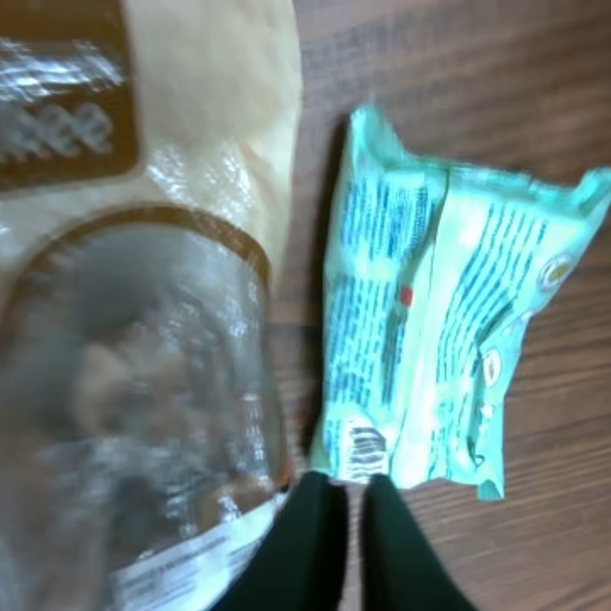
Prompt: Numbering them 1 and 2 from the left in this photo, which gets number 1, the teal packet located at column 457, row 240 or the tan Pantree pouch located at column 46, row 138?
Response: the tan Pantree pouch

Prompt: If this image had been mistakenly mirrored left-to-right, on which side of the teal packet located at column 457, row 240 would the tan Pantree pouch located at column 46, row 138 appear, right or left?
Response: right

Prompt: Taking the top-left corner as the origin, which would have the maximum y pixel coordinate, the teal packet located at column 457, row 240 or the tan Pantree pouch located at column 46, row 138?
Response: the teal packet

